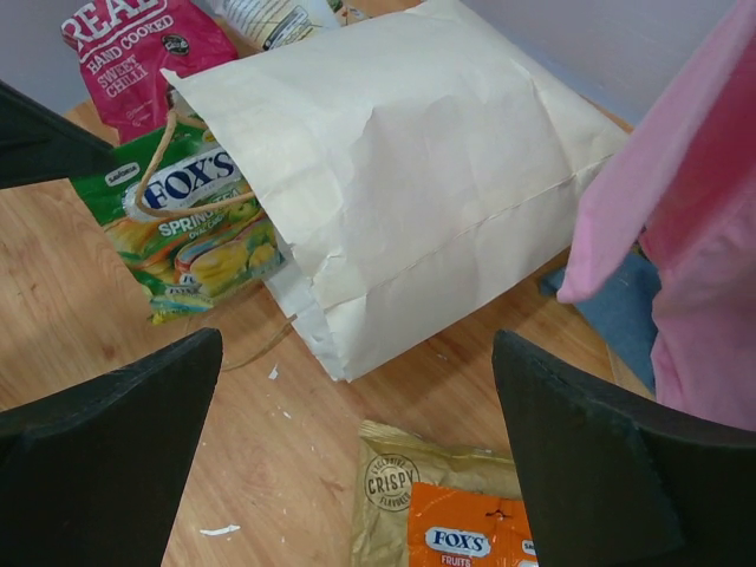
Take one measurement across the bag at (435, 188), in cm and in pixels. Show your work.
True size ~ 25.8 cm
Endpoints: (358, 25), (489, 300)
Size in the image = sqrt((489 - 358)**2 + (300 - 25)**2) = 305 px
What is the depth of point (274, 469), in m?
0.40
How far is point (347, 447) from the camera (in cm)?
40.2
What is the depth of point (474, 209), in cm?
35.7
